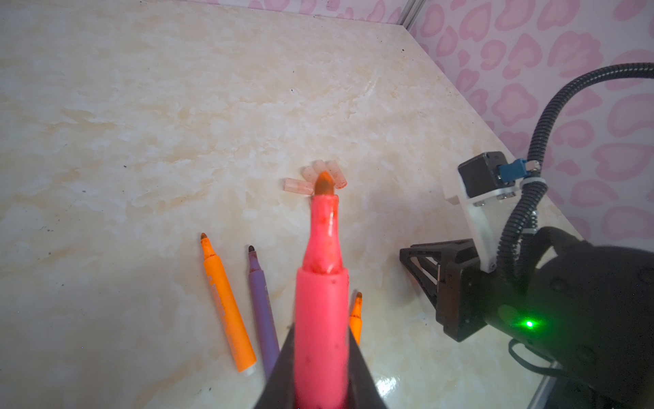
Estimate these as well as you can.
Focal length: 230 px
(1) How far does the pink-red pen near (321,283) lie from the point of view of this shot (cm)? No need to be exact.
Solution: 6 cm
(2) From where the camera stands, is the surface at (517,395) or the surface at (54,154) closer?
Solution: the surface at (54,154)
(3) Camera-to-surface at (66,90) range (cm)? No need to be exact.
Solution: 25 cm
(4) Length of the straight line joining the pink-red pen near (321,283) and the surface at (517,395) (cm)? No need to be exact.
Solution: 36 cm
